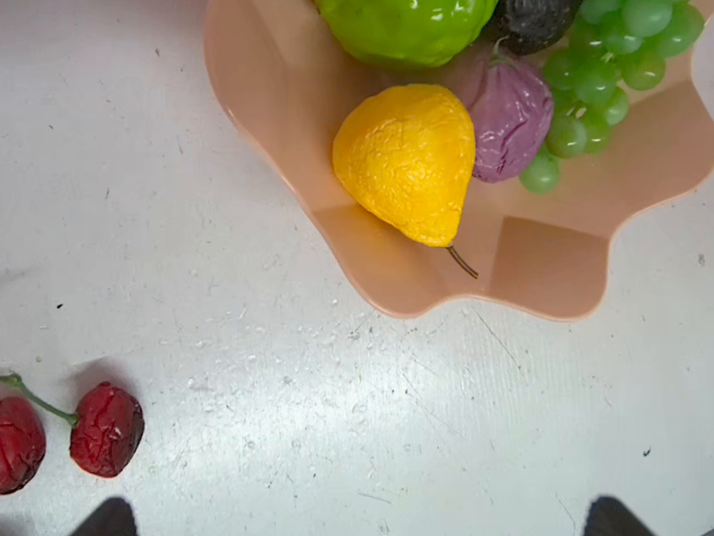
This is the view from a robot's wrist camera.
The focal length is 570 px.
Swinging the camera right or left would put the scalloped peach-pink plastic bowl seen at <554, 276> closer to the centre of view. Which is it?
=> right
If this photo were flipped left to right, which half would the part of the scalloped peach-pink plastic bowl seen at <554, 276> appear in, right or left?
=> left
